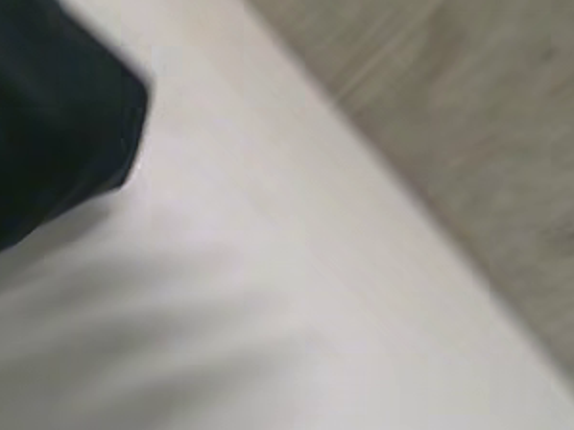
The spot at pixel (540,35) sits 59.4 cm from the camera.
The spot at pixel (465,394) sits 43.8 cm from the camera.
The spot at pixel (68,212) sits 28.8 cm from the camera.
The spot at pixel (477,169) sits 62.1 cm from the camera.
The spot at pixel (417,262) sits 54.3 cm from the camera.
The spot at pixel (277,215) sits 42.3 cm from the camera.
